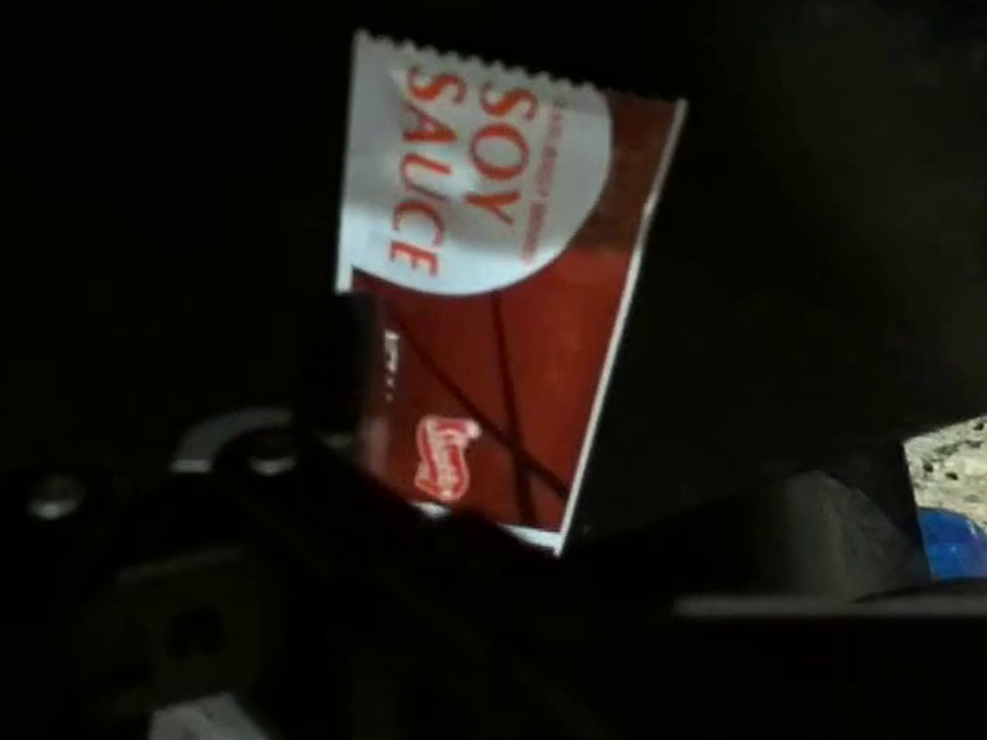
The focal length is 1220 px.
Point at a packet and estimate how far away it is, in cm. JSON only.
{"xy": [506, 160], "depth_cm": 16.7}
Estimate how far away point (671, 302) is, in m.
0.18
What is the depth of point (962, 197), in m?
0.16
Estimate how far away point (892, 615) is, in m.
0.10
